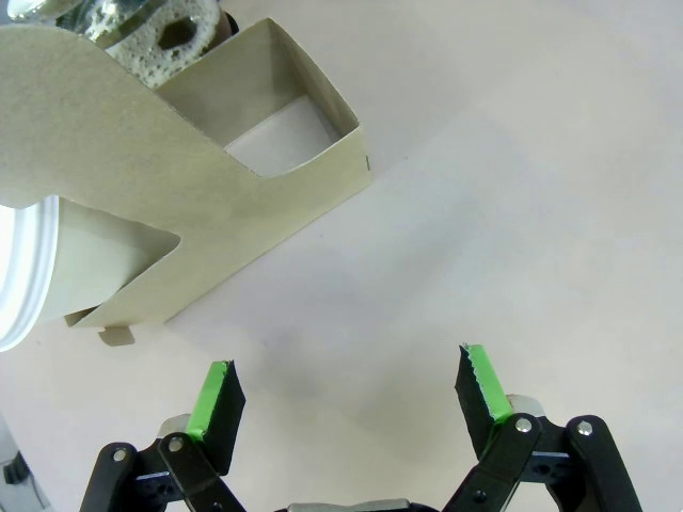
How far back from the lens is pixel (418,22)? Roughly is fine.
About 10 in.

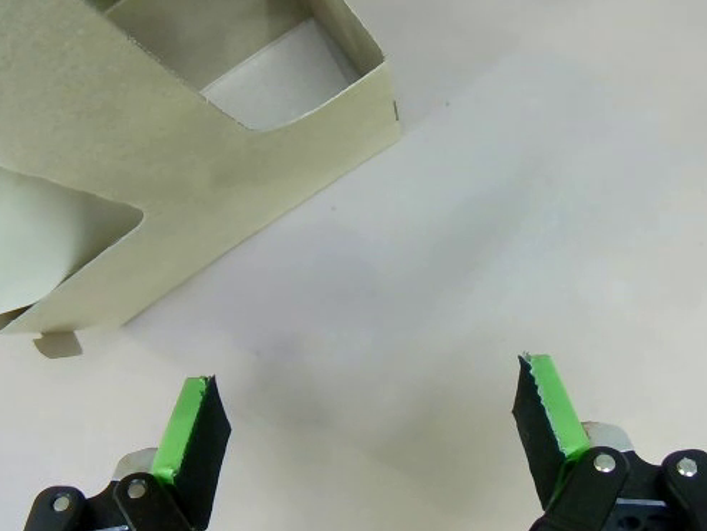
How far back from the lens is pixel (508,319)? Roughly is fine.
About 9 in.

